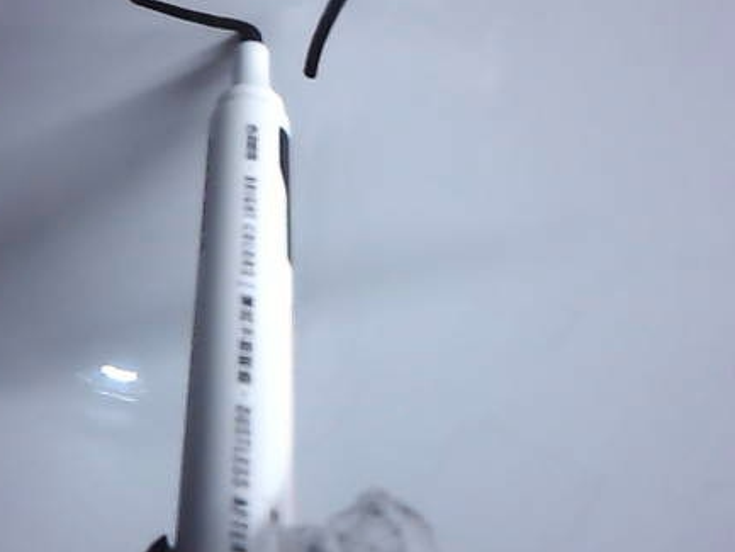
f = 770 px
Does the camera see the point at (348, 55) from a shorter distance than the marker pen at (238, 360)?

no

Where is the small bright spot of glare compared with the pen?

To the left of the pen

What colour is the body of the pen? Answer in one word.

White

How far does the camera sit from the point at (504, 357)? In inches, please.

about 8.5 in

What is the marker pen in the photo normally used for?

It is used for writing or drawing.

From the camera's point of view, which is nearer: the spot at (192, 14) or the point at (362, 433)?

the spot at (192, 14)

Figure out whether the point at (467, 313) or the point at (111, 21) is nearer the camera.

the point at (111, 21)

